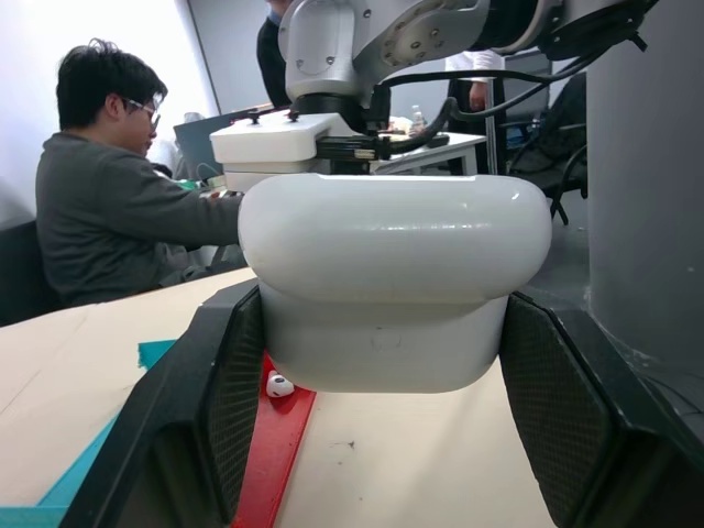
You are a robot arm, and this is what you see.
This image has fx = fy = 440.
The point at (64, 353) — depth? roughly 497mm
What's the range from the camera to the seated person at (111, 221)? roughly 908mm
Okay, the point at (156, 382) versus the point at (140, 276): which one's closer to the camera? the point at (156, 382)
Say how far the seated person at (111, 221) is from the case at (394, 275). roughly 983mm
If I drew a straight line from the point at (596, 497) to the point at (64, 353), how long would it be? roughly 573mm
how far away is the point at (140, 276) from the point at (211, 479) roughly 998mm
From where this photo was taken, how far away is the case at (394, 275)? roughly 74mm
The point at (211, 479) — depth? roughly 64mm
